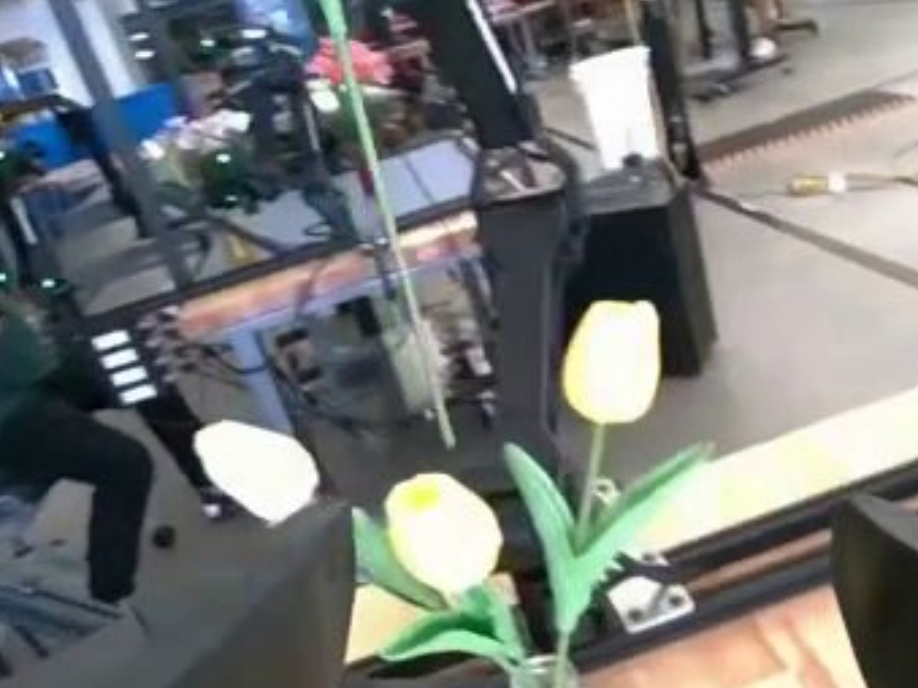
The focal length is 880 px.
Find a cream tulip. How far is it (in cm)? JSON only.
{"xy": [607, 358], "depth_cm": 33.5}
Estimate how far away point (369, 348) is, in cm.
305.5
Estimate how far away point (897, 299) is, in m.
2.877
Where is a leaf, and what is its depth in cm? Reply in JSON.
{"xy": [445, 632], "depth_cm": 34.1}
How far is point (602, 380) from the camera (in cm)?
33.6
